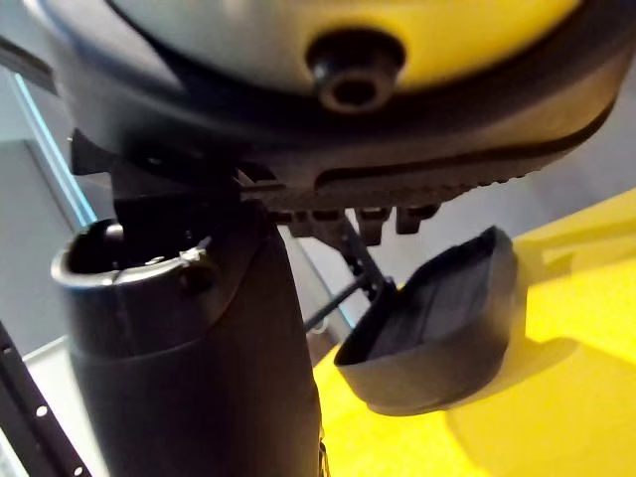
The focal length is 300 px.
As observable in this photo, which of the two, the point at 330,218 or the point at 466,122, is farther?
the point at 330,218

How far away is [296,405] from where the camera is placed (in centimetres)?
7.2

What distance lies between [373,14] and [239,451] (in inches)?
3.14

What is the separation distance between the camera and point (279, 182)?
6.4 cm

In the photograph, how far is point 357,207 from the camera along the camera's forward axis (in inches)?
2.81

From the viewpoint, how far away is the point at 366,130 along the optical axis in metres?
0.05

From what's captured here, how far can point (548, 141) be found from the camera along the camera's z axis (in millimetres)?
59

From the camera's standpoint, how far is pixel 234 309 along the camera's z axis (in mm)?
55

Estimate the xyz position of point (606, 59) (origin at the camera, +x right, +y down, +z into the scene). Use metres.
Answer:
(0.046, -0.030, 0.048)

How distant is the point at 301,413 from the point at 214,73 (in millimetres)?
76

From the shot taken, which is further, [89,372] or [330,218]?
[330,218]

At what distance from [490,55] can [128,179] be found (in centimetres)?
6.7

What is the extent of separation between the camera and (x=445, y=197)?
0.235 feet

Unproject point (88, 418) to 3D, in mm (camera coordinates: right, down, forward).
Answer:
(-43, 32, 54)

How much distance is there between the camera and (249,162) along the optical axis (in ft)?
0.19

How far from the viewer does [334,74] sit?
45mm

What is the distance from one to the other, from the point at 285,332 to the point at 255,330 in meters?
0.01

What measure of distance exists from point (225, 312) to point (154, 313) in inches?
0.43

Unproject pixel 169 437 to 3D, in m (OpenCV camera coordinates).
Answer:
(-0.028, 0.035, 0.054)

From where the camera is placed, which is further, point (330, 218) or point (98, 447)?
point (330, 218)
